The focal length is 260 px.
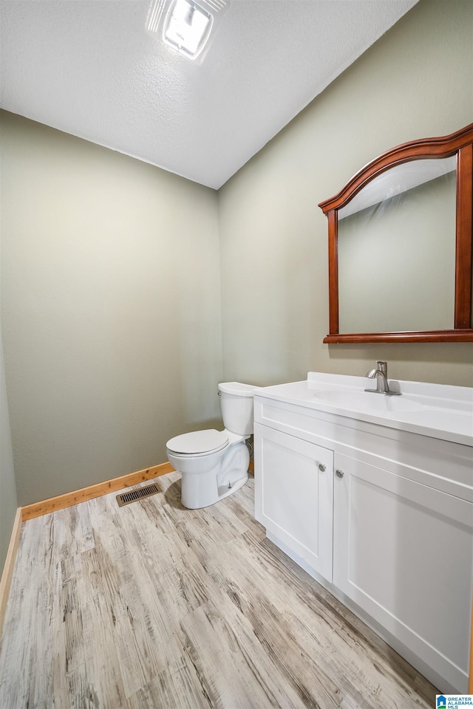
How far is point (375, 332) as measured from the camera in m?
1.35

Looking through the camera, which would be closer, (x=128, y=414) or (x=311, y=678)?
(x=311, y=678)

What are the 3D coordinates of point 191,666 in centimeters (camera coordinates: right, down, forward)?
(-16, 110, 92)

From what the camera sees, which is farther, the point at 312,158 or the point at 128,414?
the point at 128,414

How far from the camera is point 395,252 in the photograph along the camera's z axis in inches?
49.5

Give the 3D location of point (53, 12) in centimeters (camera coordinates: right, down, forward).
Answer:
(-80, -150, 115)

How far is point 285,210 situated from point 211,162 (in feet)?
2.73

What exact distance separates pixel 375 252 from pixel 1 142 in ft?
7.50

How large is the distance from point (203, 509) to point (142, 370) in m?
1.14

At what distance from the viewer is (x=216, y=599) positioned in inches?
45.4

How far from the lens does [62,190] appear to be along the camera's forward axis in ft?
5.83

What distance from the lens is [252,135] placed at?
1.84m

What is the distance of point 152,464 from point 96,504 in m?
0.47

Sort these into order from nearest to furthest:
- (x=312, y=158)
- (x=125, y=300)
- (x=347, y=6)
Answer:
1. (x=347, y=6)
2. (x=312, y=158)
3. (x=125, y=300)

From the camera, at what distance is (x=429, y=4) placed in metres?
1.10

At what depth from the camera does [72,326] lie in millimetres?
1838

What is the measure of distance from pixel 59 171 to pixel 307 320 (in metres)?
1.94

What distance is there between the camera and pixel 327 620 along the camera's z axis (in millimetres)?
1055

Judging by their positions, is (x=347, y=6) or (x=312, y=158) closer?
(x=347, y=6)

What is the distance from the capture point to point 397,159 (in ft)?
3.95

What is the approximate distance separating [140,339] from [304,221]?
149 centimetres

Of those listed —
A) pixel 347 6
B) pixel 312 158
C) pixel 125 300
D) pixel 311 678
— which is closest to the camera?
pixel 311 678

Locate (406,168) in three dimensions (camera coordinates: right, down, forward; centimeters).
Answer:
(78, -85, 119)
